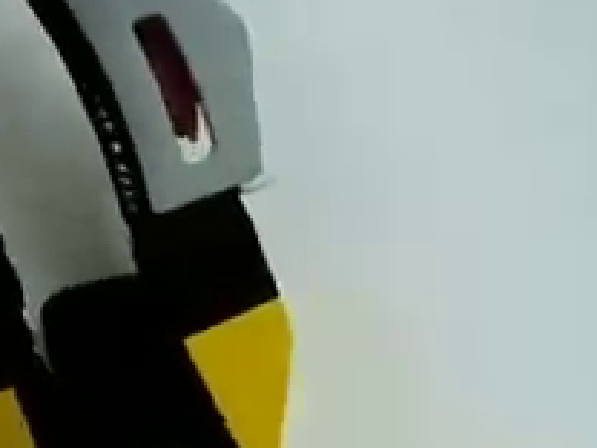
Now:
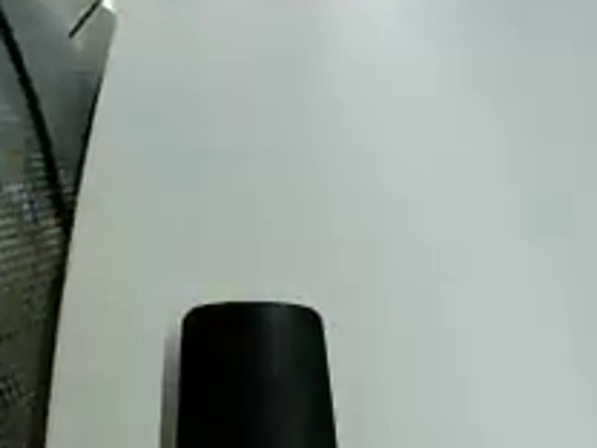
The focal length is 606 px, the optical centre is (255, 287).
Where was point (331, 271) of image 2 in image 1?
hidden
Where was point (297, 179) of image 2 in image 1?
hidden
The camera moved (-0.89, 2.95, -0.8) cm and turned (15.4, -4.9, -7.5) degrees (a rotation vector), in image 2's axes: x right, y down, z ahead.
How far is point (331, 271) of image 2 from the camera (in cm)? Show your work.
Match in image 1: hidden, so can't triangulate
Estimated depth: about 18.4 cm
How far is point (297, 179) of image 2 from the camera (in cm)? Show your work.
Match in image 1: hidden, so can't triangulate
Estimated depth: about 21.1 cm
